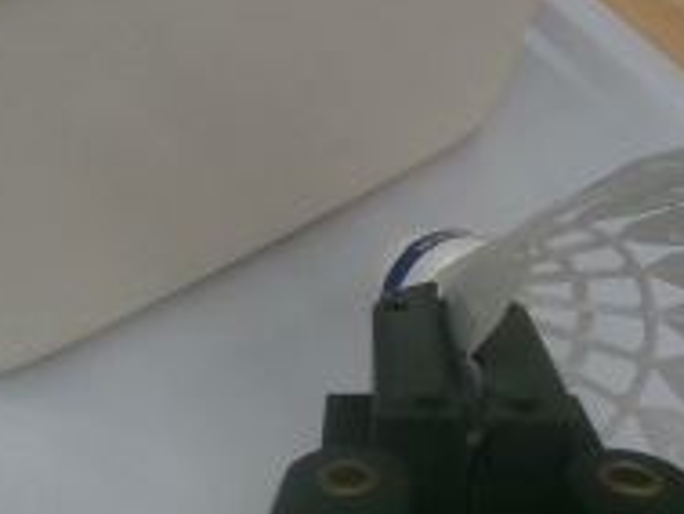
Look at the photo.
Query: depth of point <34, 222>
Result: 199 mm.
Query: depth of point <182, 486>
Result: 242 mm.
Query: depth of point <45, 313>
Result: 233 mm.
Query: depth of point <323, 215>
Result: 294 mm.
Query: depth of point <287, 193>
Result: 262 mm.
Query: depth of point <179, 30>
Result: 177 mm.
